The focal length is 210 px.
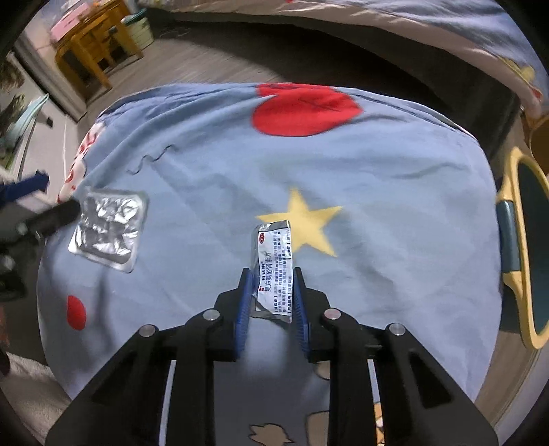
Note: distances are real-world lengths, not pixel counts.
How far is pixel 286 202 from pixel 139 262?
122mm

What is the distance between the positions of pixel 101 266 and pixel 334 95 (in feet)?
0.823

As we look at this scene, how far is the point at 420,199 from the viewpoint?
0.131m

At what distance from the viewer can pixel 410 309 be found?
0.364 ft

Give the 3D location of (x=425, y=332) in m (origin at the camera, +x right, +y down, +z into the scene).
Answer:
(0.108, 0.076, 0.104)

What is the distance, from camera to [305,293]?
9.5 cm

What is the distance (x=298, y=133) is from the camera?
15.4 cm

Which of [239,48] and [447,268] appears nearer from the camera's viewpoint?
[447,268]

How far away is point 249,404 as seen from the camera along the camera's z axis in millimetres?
104

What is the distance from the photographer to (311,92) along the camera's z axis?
0.151 meters

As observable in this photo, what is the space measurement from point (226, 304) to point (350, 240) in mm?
87

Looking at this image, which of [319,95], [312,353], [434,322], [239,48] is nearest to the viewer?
[312,353]

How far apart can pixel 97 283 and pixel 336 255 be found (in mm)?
198

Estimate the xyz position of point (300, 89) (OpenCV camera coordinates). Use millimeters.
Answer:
(24, -115, 153)

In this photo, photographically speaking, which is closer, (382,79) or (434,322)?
(434,322)

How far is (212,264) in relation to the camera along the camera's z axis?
13.5 centimetres

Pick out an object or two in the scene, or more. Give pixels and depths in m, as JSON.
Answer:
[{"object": "narrow foil medicine strip", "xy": [273, 271], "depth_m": 0.120}]

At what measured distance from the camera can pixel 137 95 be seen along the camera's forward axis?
0.182 m
